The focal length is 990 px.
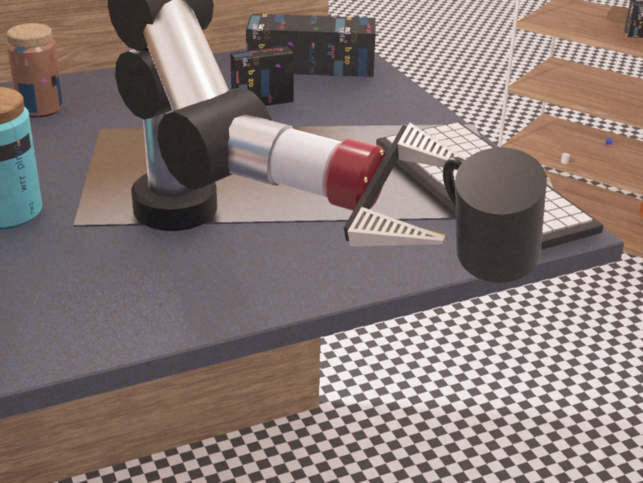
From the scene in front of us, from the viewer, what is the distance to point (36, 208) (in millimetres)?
1139

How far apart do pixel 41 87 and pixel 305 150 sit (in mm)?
618

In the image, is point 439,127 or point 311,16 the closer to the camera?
point 439,127

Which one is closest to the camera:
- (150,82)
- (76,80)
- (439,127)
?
(150,82)

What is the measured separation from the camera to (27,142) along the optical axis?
109.7cm

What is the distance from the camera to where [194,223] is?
1.12m

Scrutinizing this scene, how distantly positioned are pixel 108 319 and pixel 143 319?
0.112 feet

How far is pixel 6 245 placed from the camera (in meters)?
1.10

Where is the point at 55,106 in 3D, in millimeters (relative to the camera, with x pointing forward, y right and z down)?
(1380, -370, -188)

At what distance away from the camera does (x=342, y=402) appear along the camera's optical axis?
90.26 inches

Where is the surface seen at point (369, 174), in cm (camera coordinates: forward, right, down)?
(85.6, 4.1, -5.8)

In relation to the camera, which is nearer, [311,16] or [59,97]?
[59,97]

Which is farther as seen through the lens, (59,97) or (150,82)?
(59,97)

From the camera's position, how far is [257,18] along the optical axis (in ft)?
5.04

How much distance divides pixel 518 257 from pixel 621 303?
1.95 meters

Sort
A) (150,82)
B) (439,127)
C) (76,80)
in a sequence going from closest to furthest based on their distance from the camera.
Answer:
(150,82)
(439,127)
(76,80)

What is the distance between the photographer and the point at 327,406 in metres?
2.28

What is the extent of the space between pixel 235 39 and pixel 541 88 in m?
1.37

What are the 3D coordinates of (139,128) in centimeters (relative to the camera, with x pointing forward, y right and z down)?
(135.6, -24.9, -15.5)

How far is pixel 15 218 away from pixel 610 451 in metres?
1.52

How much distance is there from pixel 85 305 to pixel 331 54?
26.18 inches

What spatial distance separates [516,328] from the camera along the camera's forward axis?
2.55m

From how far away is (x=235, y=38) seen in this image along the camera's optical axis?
1735 millimetres
